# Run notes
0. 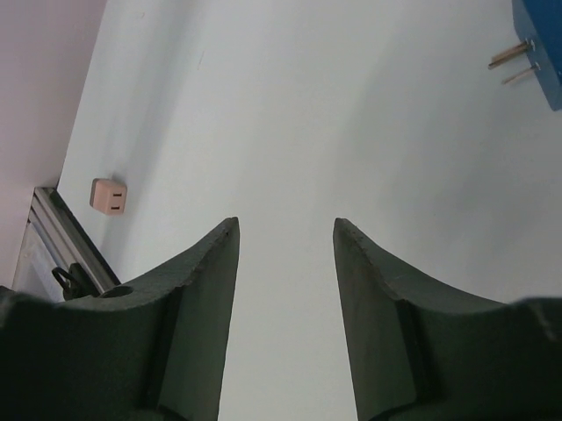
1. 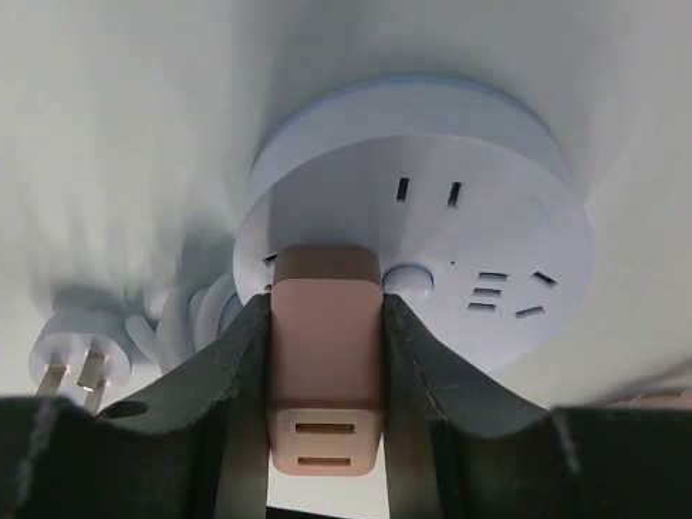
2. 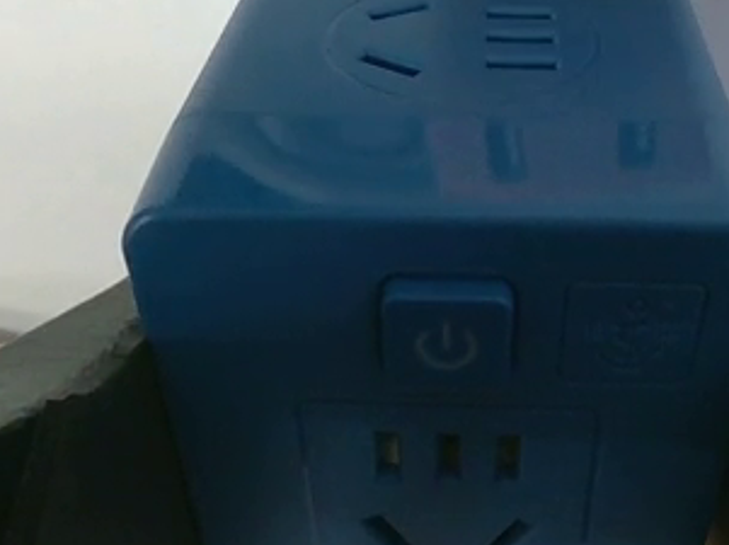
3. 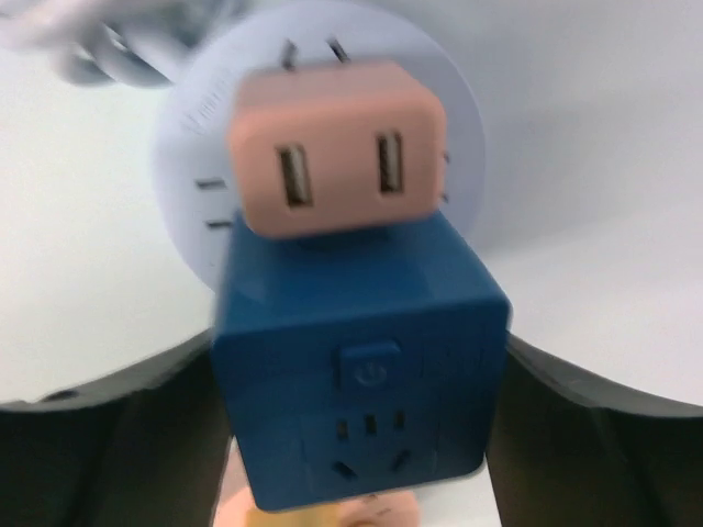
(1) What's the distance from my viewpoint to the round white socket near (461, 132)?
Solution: about 15.1 cm
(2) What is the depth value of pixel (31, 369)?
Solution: about 21.4 cm
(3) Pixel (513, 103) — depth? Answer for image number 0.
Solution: about 20.6 cm
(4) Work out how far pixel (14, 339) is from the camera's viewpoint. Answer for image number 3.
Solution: about 20.5 cm
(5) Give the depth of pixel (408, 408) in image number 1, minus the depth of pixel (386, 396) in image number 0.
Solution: 2.2 cm
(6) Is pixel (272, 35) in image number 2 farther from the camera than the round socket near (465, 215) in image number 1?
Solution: nope
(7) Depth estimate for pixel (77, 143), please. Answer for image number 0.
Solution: about 56.6 cm
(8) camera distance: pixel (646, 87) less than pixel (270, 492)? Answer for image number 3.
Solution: nope
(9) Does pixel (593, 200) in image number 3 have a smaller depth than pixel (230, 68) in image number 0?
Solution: yep
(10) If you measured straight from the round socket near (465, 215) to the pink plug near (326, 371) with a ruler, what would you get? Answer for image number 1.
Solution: about 5.6 cm
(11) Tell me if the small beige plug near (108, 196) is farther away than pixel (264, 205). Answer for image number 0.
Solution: yep
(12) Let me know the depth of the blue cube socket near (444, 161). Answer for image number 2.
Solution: about 9.5 cm
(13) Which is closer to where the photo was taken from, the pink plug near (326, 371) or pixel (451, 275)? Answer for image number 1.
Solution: the pink plug near (326, 371)
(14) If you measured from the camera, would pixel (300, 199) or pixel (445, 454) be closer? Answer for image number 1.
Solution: pixel (445, 454)
